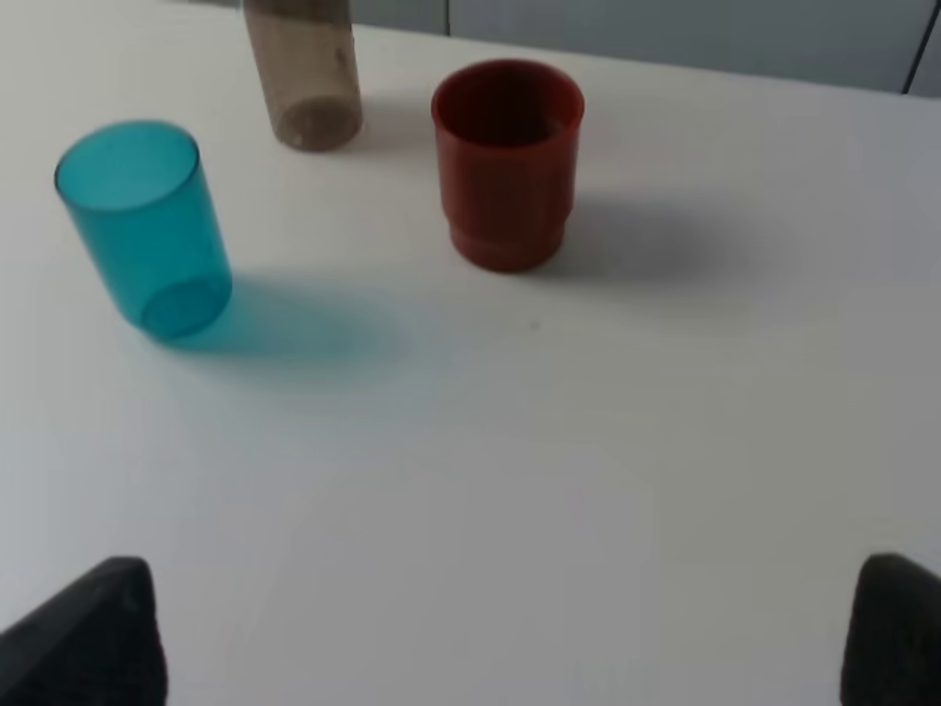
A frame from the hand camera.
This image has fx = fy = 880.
> need width of the red cup at <507, 163>
[a] 0.08 m
[b] 0.05 m
[a] 0.08 m
> Where along the depth axis is the teal cup at <144, 227>, counting from the camera?
[a] 0.20 m
[b] 0.43 m
[b] 0.43 m
> From where this photo was taken, how far away is the red cup at <507, 163>?
[a] 0.86 m
[b] 0.45 m
[c] 0.12 m
[d] 0.24 m
[b] 0.45 m
> longest dimension the red cup at <507, 163>
[a] 0.19 m
[b] 0.12 m
[b] 0.12 m
